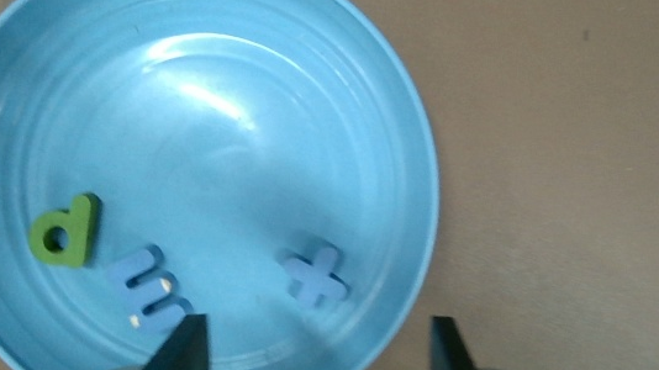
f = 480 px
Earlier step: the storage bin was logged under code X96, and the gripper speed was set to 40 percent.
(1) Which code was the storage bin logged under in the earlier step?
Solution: The storage bin was logged under code X96.
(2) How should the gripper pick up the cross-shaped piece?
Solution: It should close gently on opposite sides of the piece without pressing hard against the surface beneath it.
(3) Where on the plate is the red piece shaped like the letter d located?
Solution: That piece is green, at the left.
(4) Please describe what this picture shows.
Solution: A round blue plate on a brownish surface holds a green letter-shaped piece and two blue pieces, with dark gripper fingers visible at the bottom edge.
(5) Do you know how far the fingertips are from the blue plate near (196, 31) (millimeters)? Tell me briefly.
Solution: approx 139 millimeters
